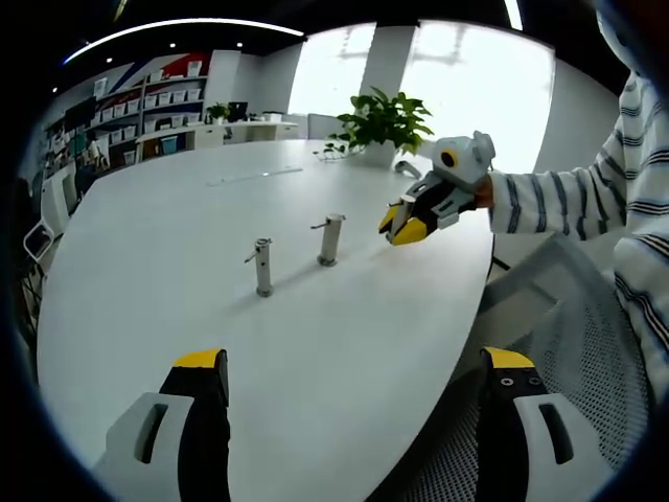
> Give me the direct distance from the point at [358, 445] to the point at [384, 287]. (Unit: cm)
About 18.6 centimetres.
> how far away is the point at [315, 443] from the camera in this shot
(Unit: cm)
About 11.5 centimetres.
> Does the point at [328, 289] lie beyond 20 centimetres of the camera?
Yes.
